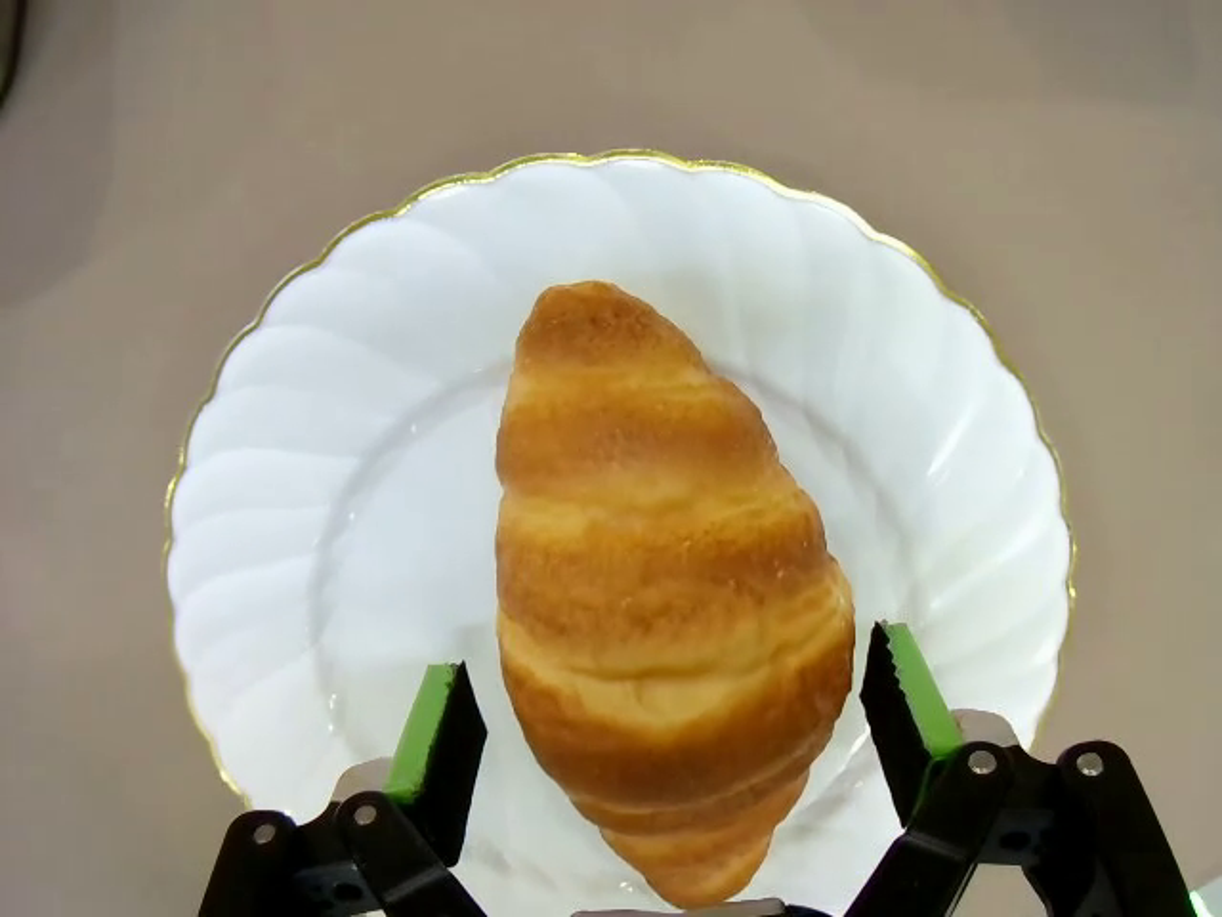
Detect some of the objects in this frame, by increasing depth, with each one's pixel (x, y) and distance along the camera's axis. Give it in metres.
- brown croissant: [676, 616], 0.112 m
- white plate: [333, 501], 0.148 m

